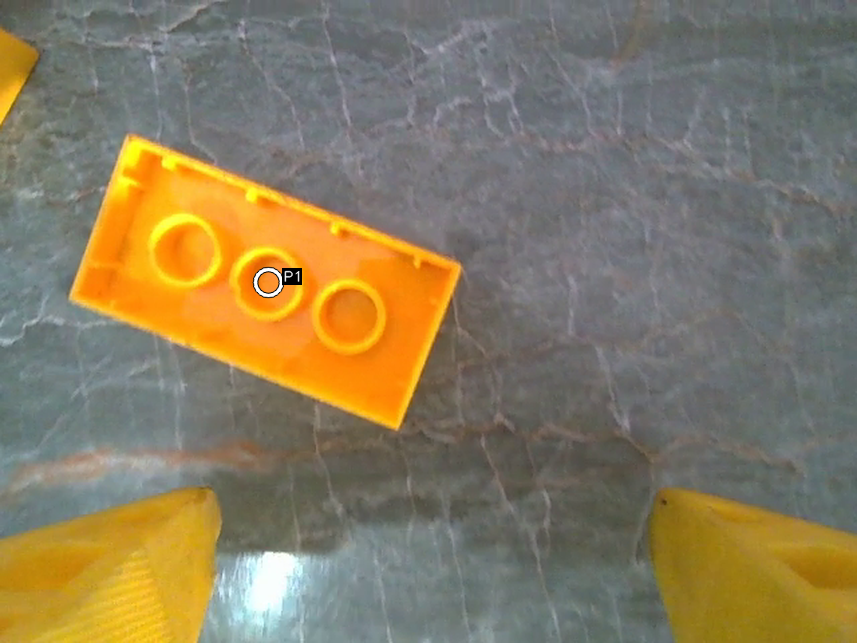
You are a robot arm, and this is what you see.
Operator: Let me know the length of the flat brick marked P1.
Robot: 2.5in or so.
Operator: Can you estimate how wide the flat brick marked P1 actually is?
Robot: Somewhere near 1.2in.
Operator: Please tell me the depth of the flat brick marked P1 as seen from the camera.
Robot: 3.8in, roughly.
